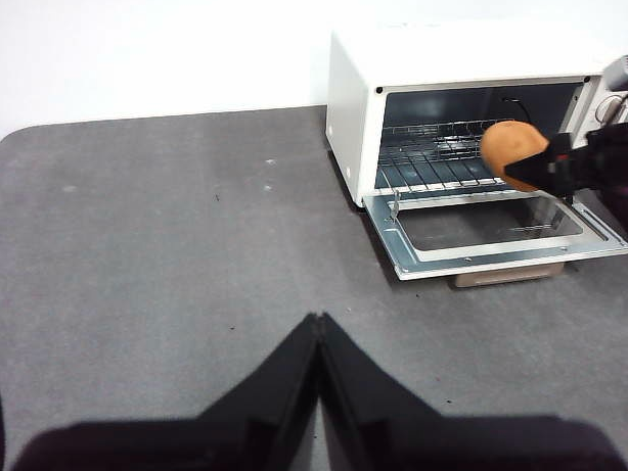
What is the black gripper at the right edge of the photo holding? A rounded orange-brown object
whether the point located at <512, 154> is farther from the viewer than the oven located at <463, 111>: No
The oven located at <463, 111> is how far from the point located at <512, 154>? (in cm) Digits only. 28.2
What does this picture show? A white toaster oven with its door open stands on a dark grey surface, with a black gripper at the right holding a rounded orange-brown object in front of it and blurry dark gripper fingers at the bottom.
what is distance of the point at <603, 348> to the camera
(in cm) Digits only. 49.9
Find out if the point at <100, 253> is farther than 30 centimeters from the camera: Yes
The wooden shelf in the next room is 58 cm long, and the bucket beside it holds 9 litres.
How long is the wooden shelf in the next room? The wooden shelf is 58 cm long.
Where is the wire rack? The wire rack is inside the white toaster oven.
